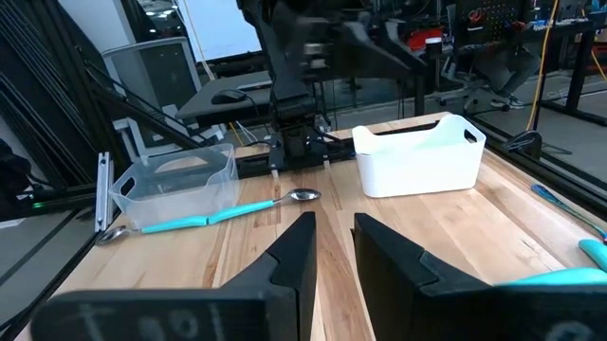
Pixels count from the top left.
How far sideways must you move the gripper to be aligned with the white bin at pixel (416,155)? Answer: Looks like 15 cm right.
Along the approach vector, what's the offset from the TCP to the white bin at pixel (416,155)? Answer: 34 cm in the pointing direction.
